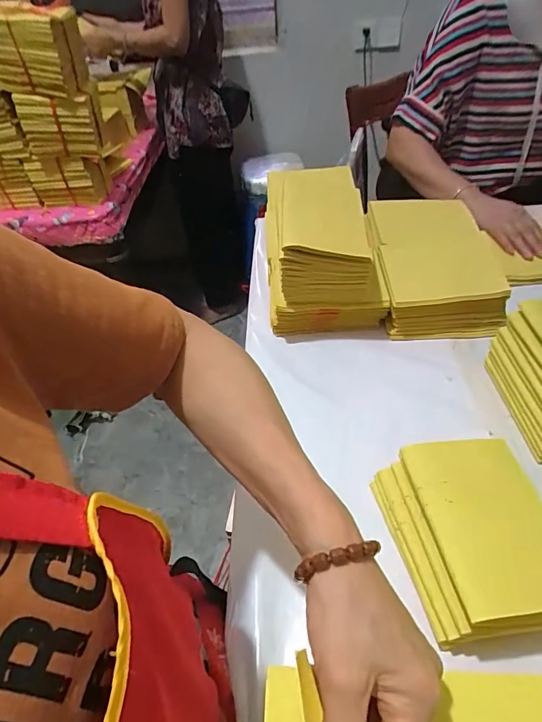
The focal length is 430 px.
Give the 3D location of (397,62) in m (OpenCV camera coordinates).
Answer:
(0.571, -1.343, 1.926)

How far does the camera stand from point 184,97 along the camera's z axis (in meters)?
1.40

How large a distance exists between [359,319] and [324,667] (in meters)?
0.50

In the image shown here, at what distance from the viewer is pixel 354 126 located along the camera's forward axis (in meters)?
1.29

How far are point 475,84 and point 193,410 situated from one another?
950mm

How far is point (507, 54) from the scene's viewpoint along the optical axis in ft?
2.76

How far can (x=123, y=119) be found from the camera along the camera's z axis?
1.49m

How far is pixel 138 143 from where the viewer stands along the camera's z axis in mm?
1545

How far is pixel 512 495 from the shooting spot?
0.38m

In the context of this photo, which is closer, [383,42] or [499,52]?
[499,52]

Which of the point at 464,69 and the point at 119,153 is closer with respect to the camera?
the point at 464,69

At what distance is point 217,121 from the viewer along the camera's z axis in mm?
1493

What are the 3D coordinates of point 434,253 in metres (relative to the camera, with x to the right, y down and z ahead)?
(0.278, -0.182, 0.727)

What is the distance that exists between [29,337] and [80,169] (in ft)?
3.69

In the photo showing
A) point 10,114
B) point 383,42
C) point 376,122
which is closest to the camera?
point 10,114

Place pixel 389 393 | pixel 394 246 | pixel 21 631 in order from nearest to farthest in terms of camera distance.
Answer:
1. pixel 21 631
2. pixel 389 393
3. pixel 394 246

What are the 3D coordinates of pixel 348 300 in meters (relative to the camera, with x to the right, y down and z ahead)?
(0.110, -0.085, 0.603)

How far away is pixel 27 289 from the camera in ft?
0.67

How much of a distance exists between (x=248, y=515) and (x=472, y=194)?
723 mm

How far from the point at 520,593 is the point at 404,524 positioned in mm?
115

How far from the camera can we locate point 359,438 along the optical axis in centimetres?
57.8

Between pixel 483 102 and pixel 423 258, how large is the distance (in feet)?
1.42

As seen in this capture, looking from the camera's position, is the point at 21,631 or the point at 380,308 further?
the point at 380,308
